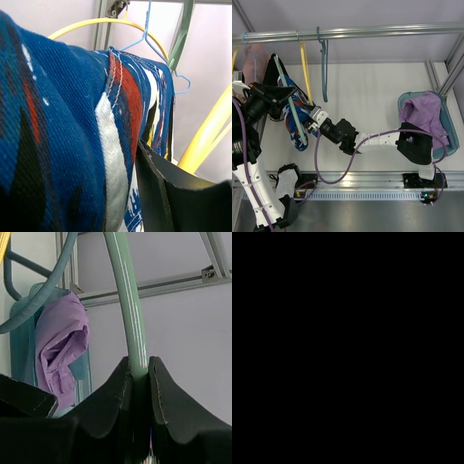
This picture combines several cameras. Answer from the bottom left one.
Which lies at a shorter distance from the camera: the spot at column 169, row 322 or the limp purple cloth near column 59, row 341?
limp purple cloth near column 59, row 341

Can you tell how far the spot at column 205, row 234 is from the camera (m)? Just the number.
0.512

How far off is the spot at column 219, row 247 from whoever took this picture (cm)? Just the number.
57.7

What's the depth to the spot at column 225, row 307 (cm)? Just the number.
90.6

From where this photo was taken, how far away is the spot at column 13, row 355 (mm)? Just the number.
745

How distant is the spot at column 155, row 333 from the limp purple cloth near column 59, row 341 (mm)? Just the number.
375

